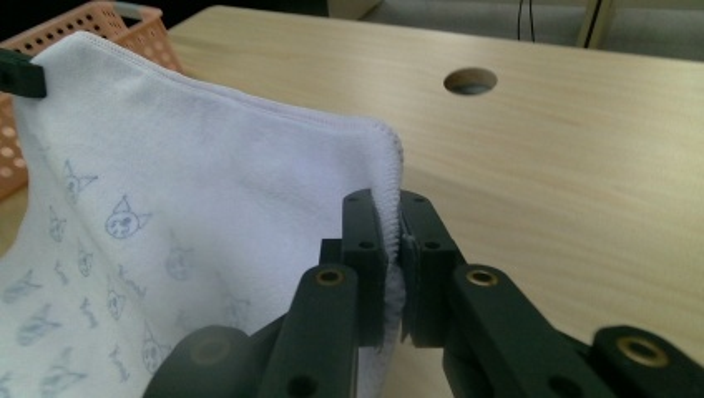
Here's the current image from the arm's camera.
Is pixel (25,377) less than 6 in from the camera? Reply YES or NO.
NO
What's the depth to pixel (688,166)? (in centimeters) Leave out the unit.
23.6
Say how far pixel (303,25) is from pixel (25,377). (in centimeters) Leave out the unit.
48.5
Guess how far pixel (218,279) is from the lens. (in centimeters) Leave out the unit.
17.9
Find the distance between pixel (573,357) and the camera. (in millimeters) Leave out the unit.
50
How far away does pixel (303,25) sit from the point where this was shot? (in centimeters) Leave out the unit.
51.9
